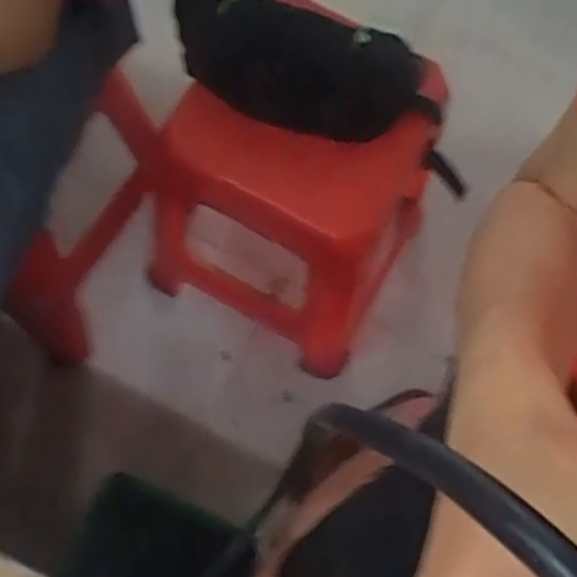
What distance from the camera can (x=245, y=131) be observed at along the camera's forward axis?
758mm

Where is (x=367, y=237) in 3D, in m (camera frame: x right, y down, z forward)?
(0.087, -0.057, 0.785)

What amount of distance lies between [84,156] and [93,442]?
448 mm

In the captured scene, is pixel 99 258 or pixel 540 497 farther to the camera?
pixel 99 258

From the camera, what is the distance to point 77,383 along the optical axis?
1.076m

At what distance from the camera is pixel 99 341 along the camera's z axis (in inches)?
42.41

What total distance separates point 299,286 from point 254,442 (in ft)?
0.853

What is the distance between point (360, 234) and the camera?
0.777 meters

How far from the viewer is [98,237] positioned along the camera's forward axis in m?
0.980

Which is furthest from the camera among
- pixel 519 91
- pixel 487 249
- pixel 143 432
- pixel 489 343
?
pixel 519 91

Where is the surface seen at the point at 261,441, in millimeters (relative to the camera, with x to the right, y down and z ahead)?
(-43, 245, 1139)

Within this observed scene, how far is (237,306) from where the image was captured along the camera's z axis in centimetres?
113.0

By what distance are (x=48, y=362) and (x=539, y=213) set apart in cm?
83.4

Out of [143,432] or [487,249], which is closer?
[487,249]

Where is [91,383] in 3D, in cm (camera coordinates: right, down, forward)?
(-30.2, 14.5, 108.4)

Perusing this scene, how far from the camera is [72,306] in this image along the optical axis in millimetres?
1017

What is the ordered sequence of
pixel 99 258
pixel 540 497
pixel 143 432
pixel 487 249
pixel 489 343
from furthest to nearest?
pixel 143 432, pixel 99 258, pixel 487 249, pixel 489 343, pixel 540 497

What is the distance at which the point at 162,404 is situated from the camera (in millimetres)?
1120

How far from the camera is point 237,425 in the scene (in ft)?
3.731

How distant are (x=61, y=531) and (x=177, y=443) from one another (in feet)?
0.684

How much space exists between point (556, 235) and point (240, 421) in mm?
833

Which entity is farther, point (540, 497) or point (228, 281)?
point (228, 281)

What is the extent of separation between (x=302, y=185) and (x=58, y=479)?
24.03 inches
